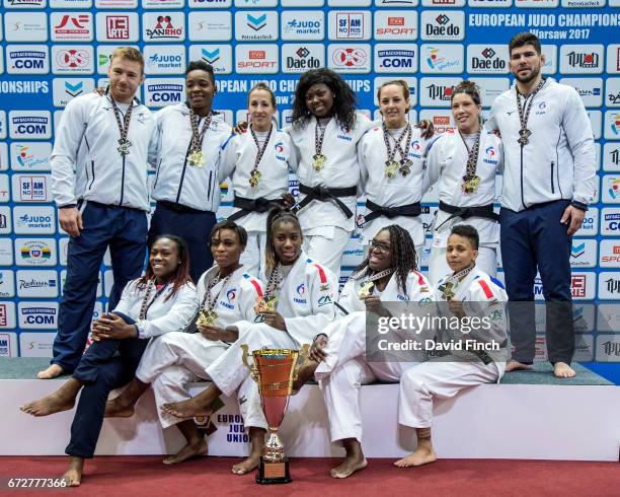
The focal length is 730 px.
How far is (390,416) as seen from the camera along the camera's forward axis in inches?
159

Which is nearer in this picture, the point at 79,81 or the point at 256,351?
the point at 256,351

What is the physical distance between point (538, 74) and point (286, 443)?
9.32ft

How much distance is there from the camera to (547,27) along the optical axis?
20.2ft

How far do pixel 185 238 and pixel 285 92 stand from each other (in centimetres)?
194

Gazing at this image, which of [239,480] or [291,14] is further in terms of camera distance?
[291,14]

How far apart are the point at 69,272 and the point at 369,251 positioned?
1.89 metres

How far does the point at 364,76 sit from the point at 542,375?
3.03 metres

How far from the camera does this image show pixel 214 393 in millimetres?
3998

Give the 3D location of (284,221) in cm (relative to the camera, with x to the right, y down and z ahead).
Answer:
(-15, -16, 423)

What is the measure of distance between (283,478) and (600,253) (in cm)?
399

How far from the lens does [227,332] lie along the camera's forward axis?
4.11m

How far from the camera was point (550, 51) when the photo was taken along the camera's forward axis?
617 cm

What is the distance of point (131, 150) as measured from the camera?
466 cm

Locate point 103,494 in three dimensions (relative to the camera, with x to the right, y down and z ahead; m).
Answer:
(-0.98, 1.17, 3.47)

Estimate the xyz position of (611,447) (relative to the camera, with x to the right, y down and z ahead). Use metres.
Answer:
(1.66, 1.10, 4.01)

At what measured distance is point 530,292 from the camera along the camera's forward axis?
4.73m

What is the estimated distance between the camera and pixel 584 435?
402cm

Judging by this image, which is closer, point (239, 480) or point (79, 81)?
point (239, 480)

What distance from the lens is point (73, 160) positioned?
15.1ft

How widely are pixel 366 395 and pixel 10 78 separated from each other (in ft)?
14.4
